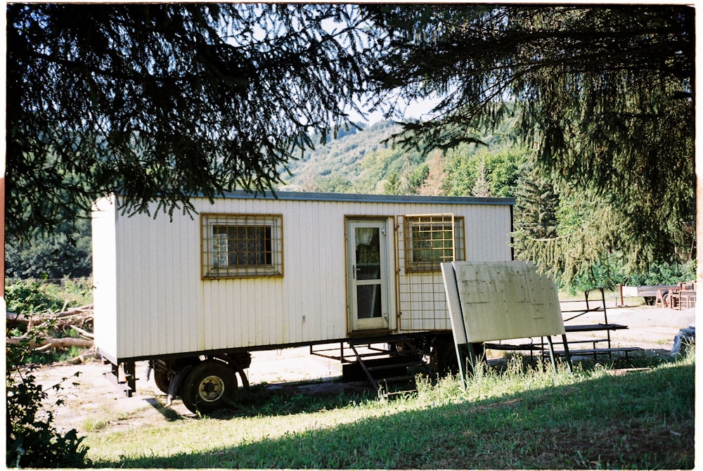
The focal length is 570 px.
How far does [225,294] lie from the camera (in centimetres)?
690

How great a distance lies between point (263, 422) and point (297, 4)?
4249 mm

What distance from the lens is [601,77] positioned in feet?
15.5

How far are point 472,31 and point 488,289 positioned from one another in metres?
4.02

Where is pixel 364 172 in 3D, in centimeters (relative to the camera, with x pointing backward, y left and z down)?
(-3444, -79, -382)

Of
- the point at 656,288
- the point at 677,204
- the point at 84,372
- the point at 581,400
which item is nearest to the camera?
the point at 581,400

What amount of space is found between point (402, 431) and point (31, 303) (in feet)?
9.78

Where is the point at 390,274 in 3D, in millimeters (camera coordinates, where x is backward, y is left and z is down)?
(-7984, -549, 549)

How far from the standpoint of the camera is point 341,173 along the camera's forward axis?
3997 cm

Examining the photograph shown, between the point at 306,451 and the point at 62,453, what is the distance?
1565 millimetres

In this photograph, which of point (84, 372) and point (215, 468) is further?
point (84, 372)

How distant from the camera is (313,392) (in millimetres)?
7828

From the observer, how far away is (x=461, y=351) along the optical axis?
8.60 metres

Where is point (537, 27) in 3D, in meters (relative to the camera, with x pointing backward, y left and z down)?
(-4.02, -1.32, -1.47)

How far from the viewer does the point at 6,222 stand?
350 cm

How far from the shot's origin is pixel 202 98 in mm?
3451

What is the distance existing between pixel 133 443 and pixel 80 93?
11.7ft

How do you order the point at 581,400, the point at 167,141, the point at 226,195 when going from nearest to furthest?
the point at 167,141 → the point at 581,400 → the point at 226,195

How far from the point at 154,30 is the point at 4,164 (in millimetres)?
1113

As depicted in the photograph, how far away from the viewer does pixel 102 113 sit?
11.3 ft

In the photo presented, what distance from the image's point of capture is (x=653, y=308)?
44.4 ft

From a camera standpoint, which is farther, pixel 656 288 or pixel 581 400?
pixel 656 288
